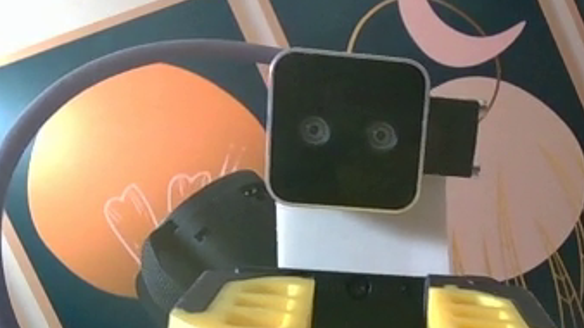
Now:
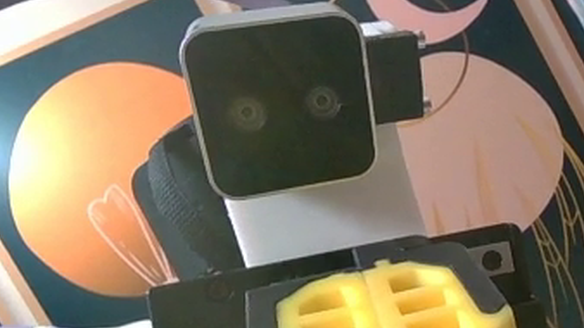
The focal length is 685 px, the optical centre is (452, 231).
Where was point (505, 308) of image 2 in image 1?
moved
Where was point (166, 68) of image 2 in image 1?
[196, 70]
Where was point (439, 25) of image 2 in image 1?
[473, 48]
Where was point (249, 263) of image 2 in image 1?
moved
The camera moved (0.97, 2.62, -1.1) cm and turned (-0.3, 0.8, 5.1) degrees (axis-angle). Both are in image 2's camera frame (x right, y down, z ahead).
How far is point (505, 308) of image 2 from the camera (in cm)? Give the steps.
Same point in image 1: it moved, so can't triangulate
Depth by eye ≈ 13.3 cm
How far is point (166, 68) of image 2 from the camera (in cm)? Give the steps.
Same point in image 1: (196, 70)
Lens distortion: small
Corrected for the turn = (196, 70) rotated by (0.3, -0.8, -5.1) degrees = (171, 89)
Parallax in y = 89 - 68 = 21 px
Pixels from centre = 89 - 231 = -142 px
Depth = (focal length · move down - pixels from centre · move ahead) / parallax = (685 · 2.62 - (-142) · (-1.1)) / 21 = (1794.7 - 156.2) / 21 = 1638.5 / 21 = 78.0 cm
